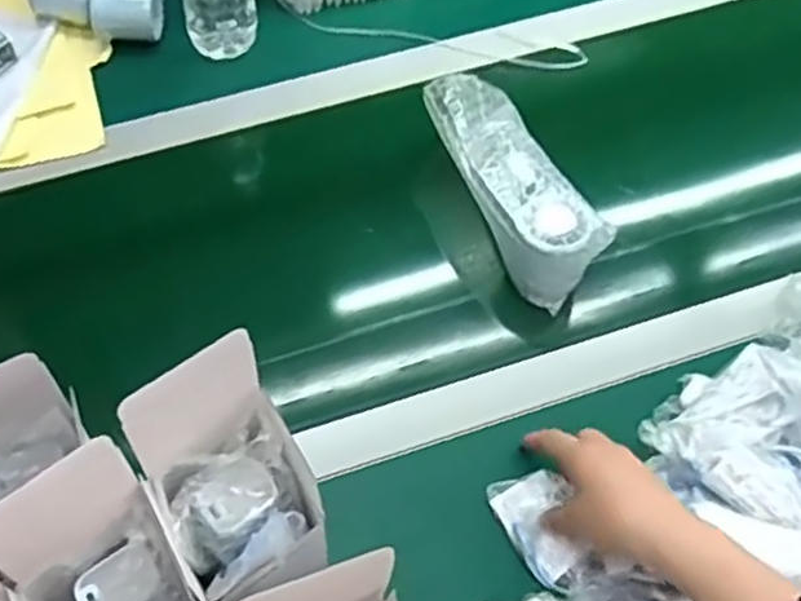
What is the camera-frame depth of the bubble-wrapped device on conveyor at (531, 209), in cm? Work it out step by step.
Opposite edges: (425, 85), (582, 279)
True size parallel to the image plane ≈ 20.3 cm
Size in pixels = √((582 − 425)² + (279 − 85)²) = 250 px
Focal length ≈ 830 px
Depth = focal length × true size ÷ size in pixels = 830 × 20.3 ÷ 250 = 67.4 cm
